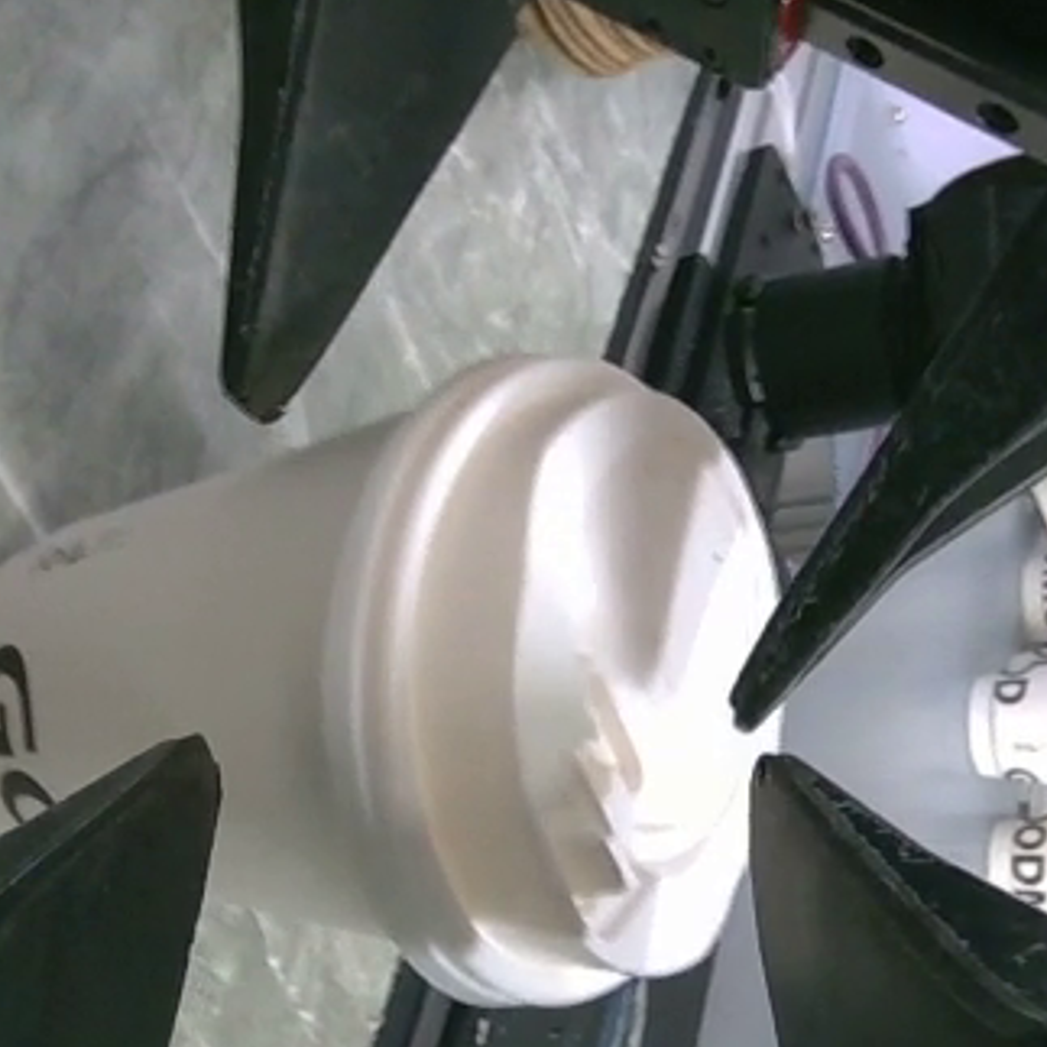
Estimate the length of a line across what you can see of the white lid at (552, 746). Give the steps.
Physical span ≈ 8.2 cm
Edge pixels: (552, 361), (552, 1003)
Span in the image = 1003 − 361 = 642 px
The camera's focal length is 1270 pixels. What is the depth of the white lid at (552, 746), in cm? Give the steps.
Distance from the camera = focal length × physical span ÷ span in the image = 1270 × 8.2 ÷ 642 = 16.2 cm
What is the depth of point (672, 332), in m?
0.456
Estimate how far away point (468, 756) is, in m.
0.145
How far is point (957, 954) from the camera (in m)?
0.087
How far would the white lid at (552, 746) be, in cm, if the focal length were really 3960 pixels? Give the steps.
Distance from the camera = focal length × physical span ÷ span in the image = 3960 × 8.2 ÷ 642 = 50.6 cm
